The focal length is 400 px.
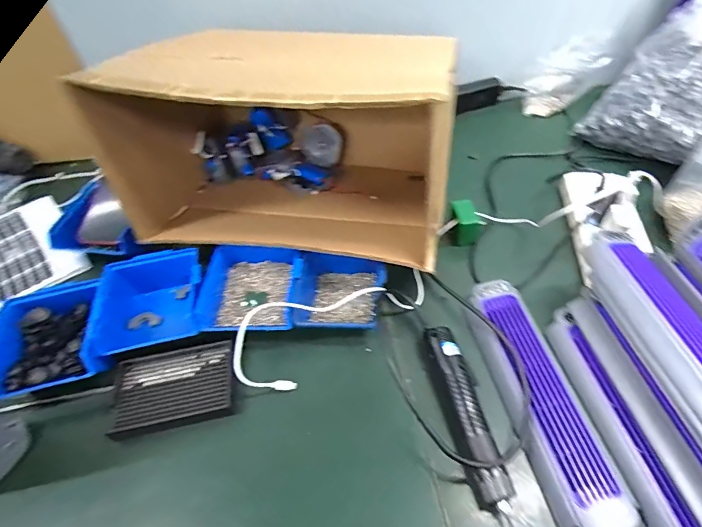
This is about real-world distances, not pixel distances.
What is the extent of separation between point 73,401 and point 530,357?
1.865 feet

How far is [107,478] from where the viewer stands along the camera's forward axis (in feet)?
1.57

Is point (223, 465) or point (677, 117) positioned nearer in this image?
point (223, 465)

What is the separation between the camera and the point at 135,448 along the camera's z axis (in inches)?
19.48

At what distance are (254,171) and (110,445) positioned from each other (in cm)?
45.1

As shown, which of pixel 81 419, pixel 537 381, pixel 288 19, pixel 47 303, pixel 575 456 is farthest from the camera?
pixel 288 19

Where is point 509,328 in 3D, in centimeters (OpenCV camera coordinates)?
(20.7, 8.4, 50.4)

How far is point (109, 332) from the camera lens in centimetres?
55.6

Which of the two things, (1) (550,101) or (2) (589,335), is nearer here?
(2) (589,335)

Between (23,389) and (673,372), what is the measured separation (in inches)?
28.27

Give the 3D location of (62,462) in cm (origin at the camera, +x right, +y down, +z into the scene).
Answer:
(-32.1, 22.5, 49.8)

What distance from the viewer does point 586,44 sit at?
2.614 feet

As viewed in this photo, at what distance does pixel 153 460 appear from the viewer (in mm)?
483

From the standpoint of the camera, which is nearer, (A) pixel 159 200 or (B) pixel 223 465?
(B) pixel 223 465

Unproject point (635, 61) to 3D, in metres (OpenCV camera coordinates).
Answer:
(0.548, -0.389, 0.719)

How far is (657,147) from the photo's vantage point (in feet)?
2.16

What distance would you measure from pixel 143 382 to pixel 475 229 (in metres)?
0.51

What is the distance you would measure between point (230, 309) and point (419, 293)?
10.49 inches

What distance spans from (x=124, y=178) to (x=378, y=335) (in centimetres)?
78.2

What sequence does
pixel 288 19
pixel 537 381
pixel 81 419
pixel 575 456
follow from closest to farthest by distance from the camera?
1. pixel 575 456
2. pixel 537 381
3. pixel 81 419
4. pixel 288 19

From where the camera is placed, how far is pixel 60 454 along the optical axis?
505 mm

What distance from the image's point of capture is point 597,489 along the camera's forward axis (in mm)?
377

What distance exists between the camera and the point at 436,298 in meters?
0.59
